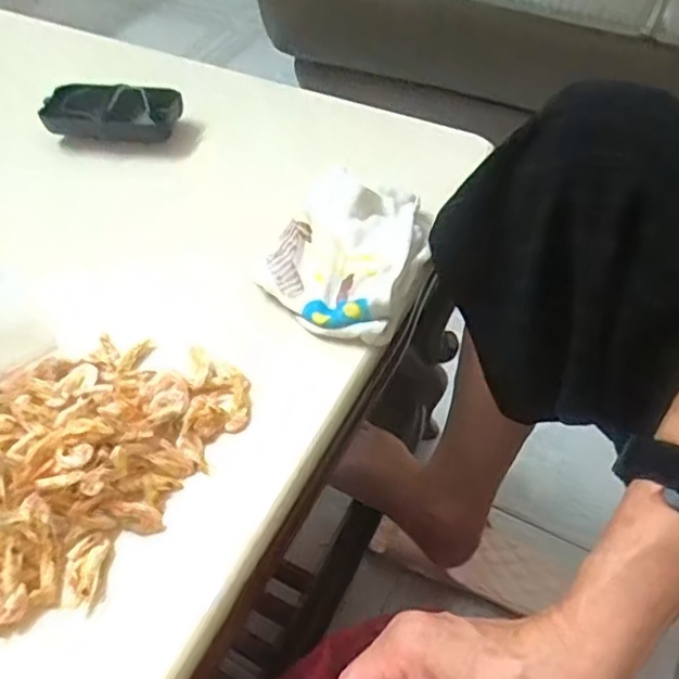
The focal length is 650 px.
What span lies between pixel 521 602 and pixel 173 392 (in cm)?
55.5

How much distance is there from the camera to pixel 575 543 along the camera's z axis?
2.647 feet

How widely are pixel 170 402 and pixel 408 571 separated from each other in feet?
1.626

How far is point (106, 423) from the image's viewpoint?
344mm

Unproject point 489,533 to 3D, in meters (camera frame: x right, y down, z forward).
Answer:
(0.184, 0.238, 0.797)

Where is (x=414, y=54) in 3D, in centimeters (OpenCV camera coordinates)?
(10.6, -40.0, 91.1)

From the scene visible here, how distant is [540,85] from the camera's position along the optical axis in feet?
2.842

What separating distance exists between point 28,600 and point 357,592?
51.7cm

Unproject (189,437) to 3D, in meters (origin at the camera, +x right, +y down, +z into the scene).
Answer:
(-0.083, 0.055, 0.361)

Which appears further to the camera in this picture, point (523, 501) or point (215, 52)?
point (215, 52)

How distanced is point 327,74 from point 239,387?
2.651 feet

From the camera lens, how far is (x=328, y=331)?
0.403 m

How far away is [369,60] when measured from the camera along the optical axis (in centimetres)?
97.0

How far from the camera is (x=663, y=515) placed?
0.287 meters

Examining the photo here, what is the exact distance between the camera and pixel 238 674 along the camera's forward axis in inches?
24.30

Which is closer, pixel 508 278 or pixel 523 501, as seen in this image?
pixel 508 278

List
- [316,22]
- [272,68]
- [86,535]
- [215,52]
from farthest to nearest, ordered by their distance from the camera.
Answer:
[215,52], [272,68], [316,22], [86,535]

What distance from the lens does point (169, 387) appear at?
0.370 m

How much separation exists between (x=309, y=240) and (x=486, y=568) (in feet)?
1.650

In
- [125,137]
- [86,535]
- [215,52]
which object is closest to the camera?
[86,535]

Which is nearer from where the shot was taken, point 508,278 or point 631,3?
point 508,278

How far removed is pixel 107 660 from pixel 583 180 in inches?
15.75

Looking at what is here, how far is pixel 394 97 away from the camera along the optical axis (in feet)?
3.292
